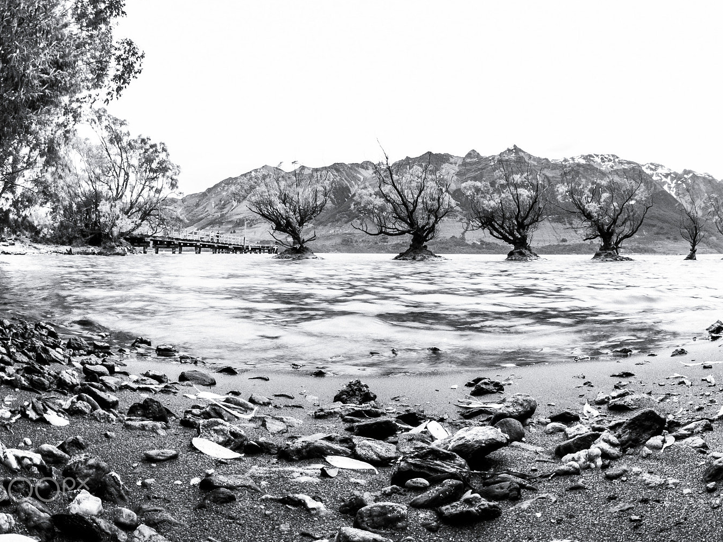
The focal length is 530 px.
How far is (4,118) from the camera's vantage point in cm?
1144

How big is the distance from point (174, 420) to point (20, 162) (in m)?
25.4

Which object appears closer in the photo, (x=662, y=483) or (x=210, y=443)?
(x=662, y=483)

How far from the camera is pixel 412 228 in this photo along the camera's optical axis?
53.3m

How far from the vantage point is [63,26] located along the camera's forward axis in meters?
11.4

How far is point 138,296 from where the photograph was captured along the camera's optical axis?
13.7m

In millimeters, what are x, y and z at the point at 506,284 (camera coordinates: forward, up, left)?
(19771, -507, -5505)

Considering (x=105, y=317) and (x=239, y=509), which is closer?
(x=239, y=509)

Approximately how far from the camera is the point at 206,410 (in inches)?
144

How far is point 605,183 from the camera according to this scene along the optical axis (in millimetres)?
76858

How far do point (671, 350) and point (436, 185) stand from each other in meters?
49.6

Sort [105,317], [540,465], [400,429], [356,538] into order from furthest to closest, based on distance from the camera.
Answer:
[105,317] → [400,429] → [540,465] → [356,538]

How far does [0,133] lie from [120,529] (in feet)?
42.8

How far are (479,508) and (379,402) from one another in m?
2.29

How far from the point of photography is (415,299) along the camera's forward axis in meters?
14.2

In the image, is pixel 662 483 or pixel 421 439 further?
pixel 421 439

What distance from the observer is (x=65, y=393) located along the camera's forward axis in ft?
12.0

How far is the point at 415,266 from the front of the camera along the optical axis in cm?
3867

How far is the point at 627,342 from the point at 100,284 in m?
15.9

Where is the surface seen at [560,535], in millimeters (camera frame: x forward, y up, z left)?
(1987, -1015, -765)

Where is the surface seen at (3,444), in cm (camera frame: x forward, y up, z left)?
(252, -80, 165)

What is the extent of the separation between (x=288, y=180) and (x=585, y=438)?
56112mm

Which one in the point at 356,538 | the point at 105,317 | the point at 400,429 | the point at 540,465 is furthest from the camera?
the point at 105,317
